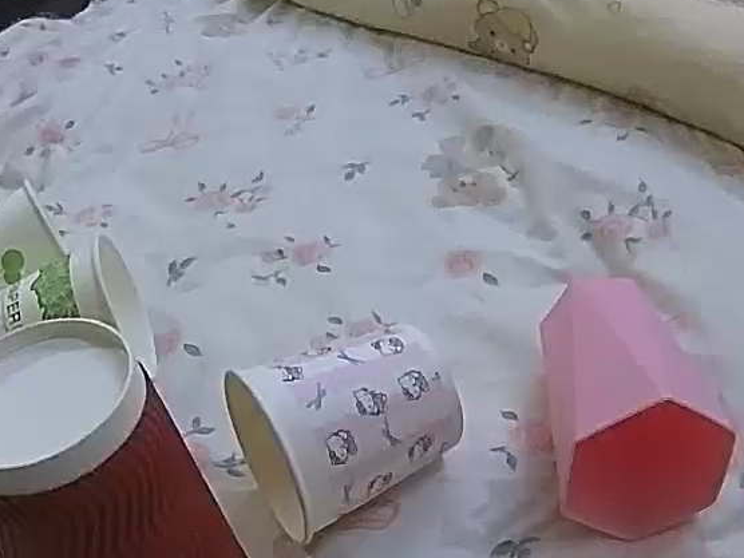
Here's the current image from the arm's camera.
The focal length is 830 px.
Prompt: Moving the red ribbed paper cup at 103,525 horizontally to reach the pink-and-white cartoon cup at 349,422: right or left?
Response: right

Prompt: From this view, does the pink-and-white cartoon cup at 349,422 appear wider than 5 inches? Yes or no?
Response: no

Prompt: Relative to the red ribbed paper cup at 103,525, is the pink-and-white cartoon cup at 349,422 up or down in the image?
Response: up

